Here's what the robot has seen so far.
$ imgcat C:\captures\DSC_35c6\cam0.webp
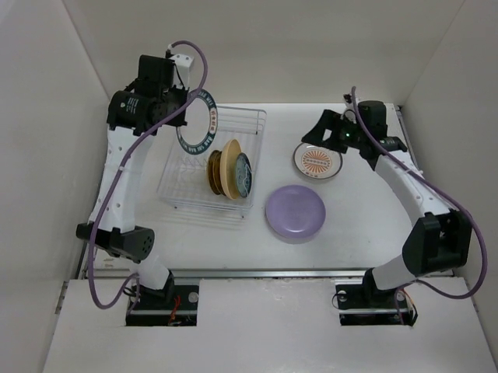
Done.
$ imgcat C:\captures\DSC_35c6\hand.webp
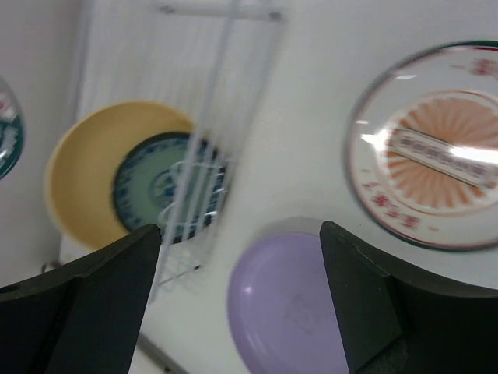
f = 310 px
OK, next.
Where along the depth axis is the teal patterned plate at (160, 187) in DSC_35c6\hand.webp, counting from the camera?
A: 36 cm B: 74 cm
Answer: A
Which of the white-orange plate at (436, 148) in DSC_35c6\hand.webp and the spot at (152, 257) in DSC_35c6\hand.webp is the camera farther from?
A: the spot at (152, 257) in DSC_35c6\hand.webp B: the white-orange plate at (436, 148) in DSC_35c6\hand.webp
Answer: B
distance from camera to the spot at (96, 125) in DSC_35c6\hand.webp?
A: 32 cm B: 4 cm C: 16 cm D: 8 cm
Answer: A
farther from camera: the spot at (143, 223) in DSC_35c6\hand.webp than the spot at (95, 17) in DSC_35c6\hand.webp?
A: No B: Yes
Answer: A
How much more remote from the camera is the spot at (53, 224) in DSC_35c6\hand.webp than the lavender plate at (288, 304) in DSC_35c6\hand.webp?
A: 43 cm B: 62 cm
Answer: A
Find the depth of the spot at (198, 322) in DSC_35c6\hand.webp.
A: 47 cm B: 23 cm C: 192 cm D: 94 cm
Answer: A
